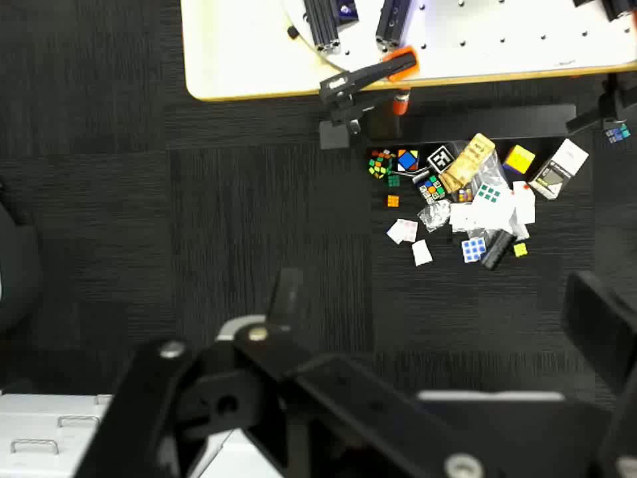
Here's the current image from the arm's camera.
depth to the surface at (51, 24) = 1.547m
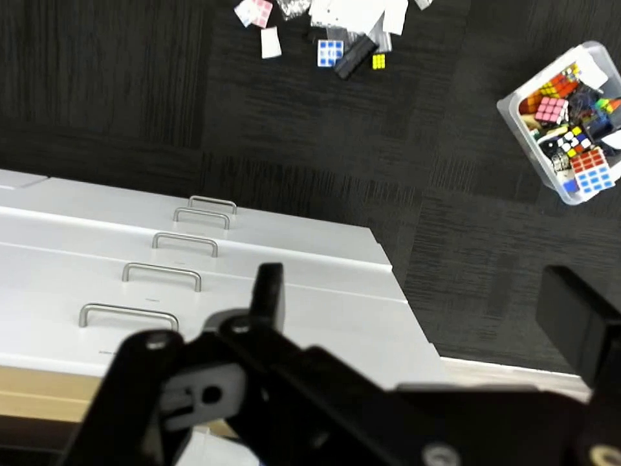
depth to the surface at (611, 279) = 1.419m
